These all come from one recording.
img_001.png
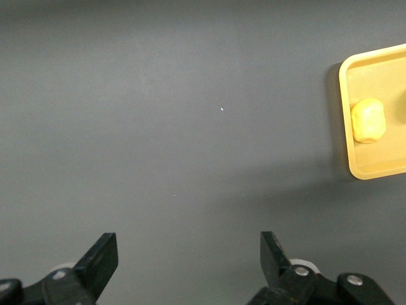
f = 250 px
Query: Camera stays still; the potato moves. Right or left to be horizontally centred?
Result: Left
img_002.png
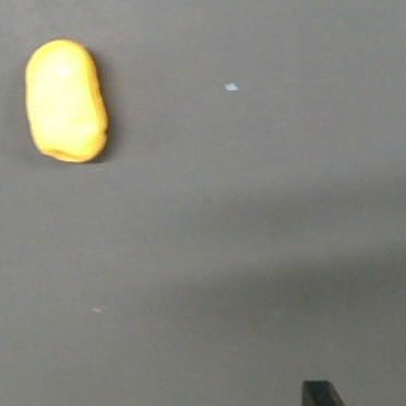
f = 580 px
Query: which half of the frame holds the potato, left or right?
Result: Left
